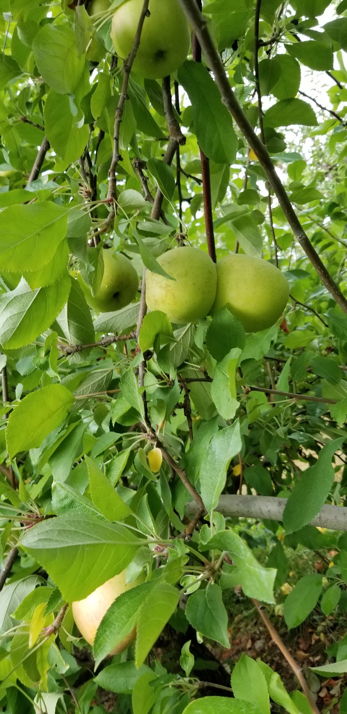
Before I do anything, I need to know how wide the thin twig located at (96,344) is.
0.4 cm
